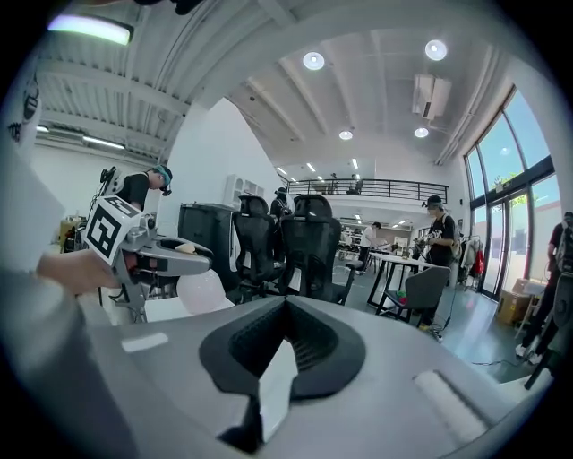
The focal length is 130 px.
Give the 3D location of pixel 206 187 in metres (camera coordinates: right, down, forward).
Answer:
(-1.455, -0.773, 2.199)

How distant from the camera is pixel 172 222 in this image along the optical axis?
51.08 inches

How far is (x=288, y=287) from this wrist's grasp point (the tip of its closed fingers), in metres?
0.901

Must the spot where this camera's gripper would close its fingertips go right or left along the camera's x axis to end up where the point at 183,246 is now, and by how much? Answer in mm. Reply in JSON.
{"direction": "left", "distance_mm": 156}

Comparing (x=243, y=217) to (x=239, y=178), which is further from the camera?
(x=239, y=178)

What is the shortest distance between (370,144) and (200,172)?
20.323 ft

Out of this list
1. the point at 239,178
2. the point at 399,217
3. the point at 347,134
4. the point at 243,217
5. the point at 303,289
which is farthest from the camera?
the point at 399,217

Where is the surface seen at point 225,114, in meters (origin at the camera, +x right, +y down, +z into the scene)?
(-1.249, -2.374, 2.126)

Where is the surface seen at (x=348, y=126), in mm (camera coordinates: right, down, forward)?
(2597, -4296, 4519)

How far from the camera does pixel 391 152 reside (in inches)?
166.97

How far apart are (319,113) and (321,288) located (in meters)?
6.007

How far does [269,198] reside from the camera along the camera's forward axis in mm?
3877

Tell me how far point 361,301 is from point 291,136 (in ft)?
21.583

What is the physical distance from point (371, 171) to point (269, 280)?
20.433ft

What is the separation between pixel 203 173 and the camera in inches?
82.02

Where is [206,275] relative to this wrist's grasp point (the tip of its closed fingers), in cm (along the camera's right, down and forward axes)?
(-11.3, 1.5, 7.3)

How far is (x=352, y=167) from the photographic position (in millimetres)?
5393

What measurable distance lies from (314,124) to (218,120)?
4389mm

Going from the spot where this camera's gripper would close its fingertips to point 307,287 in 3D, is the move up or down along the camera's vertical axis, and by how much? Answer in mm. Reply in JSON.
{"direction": "down", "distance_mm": 342}

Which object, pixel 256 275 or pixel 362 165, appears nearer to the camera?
pixel 256 275

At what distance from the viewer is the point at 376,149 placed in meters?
4.520

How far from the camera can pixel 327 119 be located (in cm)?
445.8

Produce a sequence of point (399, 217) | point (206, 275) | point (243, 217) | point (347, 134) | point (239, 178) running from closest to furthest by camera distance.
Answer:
point (206, 275)
point (243, 217)
point (239, 178)
point (347, 134)
point (399, 217)

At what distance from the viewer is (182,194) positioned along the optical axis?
137.1 centimetres

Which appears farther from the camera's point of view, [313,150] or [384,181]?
[313,150]

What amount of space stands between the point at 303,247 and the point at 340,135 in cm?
535.8

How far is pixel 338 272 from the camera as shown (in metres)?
3.035
